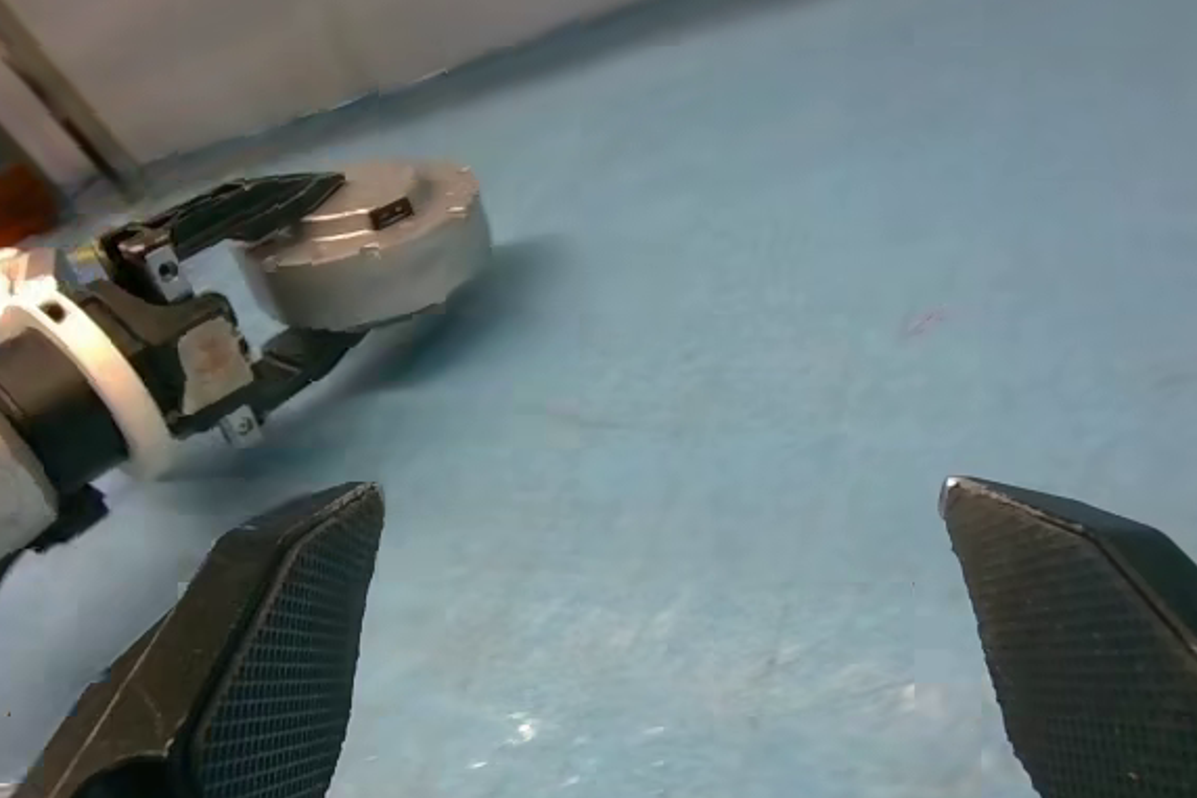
Can the hand, opened 7.9 centimeters, get around the shallow round silver-grey motor housing?
Answer: yes
What's the depth of the shallow round silver-grey motor housing in this frame?
Answer: It's 30.1 centimeters away.
How long do you think the shallow round silver-grey motor housing is?
Answer: About 9.3 centimeters.
